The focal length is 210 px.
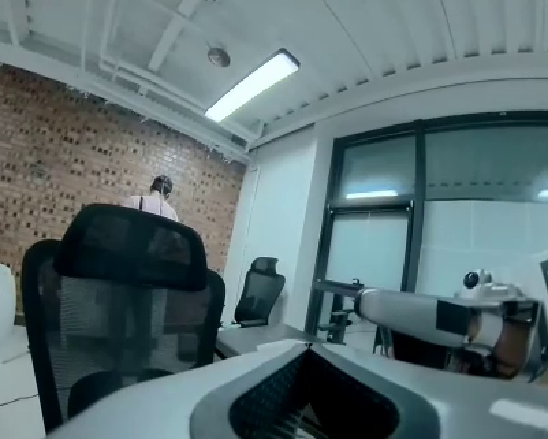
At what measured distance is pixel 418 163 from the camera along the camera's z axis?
1.571m

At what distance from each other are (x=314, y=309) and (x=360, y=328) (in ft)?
1.702

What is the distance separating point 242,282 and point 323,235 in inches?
46.35

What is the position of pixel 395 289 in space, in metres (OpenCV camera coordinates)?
(0.997, 0.567, 1.448)

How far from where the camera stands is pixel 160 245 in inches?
19.02

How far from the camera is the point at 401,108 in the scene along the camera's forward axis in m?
1.633

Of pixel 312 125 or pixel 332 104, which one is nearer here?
pixel 332 104

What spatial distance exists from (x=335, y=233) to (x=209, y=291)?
5.590 ft

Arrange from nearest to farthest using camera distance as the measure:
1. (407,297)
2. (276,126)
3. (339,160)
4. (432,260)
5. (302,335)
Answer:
(407,297), (302,335), (432,260), (339,160), (276,126)

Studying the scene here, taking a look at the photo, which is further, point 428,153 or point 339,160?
point 339,160

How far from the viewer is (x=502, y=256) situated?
92.1 centimetres

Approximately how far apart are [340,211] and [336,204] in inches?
3.31

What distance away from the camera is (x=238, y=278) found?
2.608 meters

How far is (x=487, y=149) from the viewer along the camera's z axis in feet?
3.854

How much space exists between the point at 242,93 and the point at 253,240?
160.0cm

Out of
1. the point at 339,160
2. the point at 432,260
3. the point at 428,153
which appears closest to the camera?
the point at 432,260

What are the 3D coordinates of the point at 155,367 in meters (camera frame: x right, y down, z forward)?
(-0.319, 0.359, 0.423)

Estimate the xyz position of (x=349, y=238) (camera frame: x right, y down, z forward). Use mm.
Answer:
(732, 180, 1923)

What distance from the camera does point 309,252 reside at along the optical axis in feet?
6.652

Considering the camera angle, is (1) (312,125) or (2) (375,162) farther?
(1) (312,125)

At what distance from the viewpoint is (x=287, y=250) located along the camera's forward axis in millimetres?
2089

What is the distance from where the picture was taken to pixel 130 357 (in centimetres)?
39.8

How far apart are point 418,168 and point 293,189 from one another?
129.4 cm
